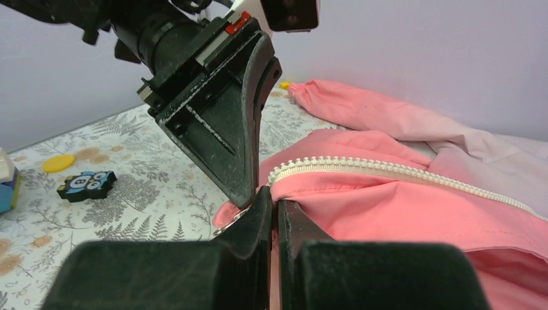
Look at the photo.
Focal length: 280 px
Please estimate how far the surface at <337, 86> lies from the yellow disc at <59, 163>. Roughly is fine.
Roughly 58 centimetres.
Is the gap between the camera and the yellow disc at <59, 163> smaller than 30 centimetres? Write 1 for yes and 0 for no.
0
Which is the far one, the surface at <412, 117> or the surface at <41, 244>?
The surface at <412, 117>.
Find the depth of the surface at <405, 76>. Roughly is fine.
Roughly 59 centimetres.
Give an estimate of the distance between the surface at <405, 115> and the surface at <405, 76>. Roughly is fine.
Roughly 12 centimetres.
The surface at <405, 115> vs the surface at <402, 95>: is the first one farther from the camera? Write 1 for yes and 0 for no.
0
